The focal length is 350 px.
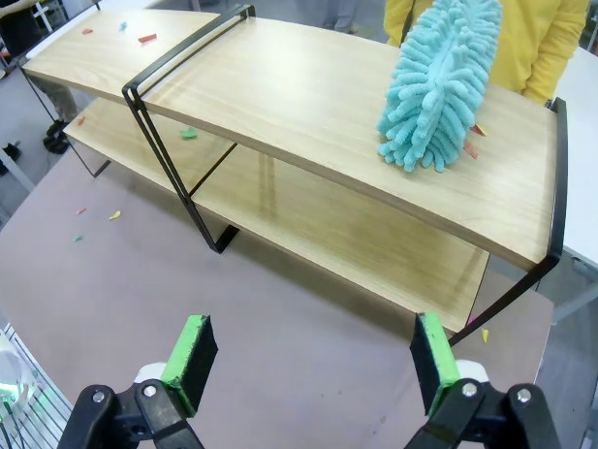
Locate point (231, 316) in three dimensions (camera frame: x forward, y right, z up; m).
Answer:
(0.573, -0.114, -0.154)

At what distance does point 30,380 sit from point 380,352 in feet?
2.34

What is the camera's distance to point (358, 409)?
455 millimetres

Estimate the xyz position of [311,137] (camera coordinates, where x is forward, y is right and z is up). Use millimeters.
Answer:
(271, 10, 68)

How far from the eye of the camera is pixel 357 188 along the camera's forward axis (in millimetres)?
255

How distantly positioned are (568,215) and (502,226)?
58.7 cm

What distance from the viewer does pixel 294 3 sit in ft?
7.25

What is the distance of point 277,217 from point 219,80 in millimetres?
198

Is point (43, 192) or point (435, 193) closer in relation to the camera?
point (435, 193)

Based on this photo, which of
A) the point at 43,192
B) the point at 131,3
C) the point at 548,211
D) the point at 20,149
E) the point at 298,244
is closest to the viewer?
the point at 548,211

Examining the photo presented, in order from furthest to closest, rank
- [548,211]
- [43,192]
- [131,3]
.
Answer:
[131,3] → [43,192] → [548,211]

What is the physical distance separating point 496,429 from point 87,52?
0.59 m

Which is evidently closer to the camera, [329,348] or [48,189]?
[329,348]

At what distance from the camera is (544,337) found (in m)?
0.47

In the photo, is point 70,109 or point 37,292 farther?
point 70,109

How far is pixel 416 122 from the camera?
230 mm

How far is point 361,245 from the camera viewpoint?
16.72 inches

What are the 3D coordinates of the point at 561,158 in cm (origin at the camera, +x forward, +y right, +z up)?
(22.9, 21.5, 5.5)

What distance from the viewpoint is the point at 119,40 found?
416mm

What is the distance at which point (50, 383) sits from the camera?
0.55 metres

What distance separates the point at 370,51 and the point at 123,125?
47.3cm

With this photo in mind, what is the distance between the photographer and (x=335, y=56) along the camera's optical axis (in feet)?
1.10

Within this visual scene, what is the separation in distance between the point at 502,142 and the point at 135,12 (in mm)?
578
